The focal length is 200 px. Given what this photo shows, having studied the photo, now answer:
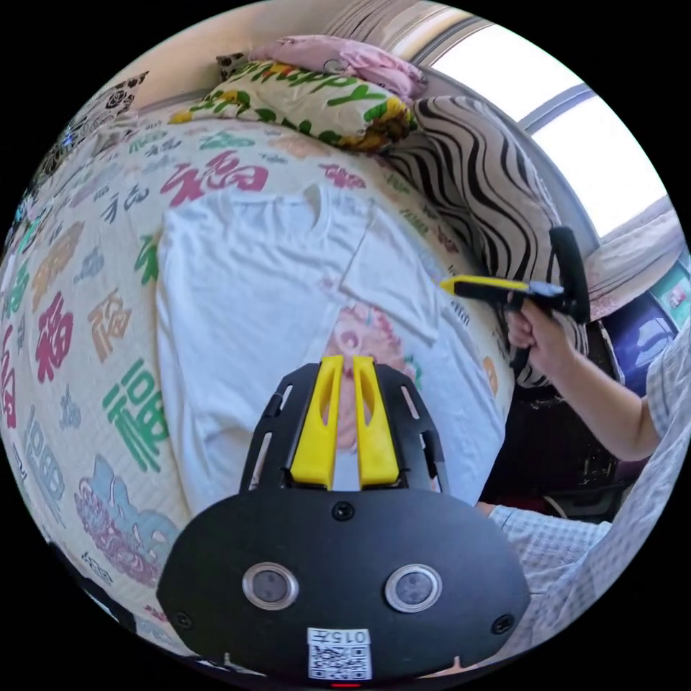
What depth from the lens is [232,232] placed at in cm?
23.2

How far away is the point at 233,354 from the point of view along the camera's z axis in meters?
0.20

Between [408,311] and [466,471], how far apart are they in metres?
0.32

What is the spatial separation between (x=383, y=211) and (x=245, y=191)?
1.021 ft

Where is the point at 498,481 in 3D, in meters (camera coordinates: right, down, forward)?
(0.402, 0.350, 0.391)

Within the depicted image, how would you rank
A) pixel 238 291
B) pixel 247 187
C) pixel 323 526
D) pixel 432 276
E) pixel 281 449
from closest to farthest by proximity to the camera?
pixel 323 526
pixel 281 449
pixel 238 291
pixel 247 187
pixel 432 276

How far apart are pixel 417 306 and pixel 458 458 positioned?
0.29m

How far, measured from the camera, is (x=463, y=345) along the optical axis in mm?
391

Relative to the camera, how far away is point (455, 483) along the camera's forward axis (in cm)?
28.5

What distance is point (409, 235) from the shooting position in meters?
0.43

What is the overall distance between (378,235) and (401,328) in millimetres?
209

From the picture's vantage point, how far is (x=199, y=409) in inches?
6.68

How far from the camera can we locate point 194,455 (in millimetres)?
155

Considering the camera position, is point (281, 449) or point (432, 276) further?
point (432, 276)

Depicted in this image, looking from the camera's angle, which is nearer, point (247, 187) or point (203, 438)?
point (203, 438)

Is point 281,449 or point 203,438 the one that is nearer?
point 281,449

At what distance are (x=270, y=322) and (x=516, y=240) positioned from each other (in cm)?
60.6

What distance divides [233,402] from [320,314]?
0.15m

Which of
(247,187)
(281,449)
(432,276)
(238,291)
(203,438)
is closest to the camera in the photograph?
(281,449)

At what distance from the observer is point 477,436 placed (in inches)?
13.33

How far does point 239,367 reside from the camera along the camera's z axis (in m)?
0.20

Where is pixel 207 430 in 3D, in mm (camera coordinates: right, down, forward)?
(-146, 81, 168)

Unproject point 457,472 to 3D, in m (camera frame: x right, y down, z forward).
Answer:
(0.192, 0.216, 0.294)
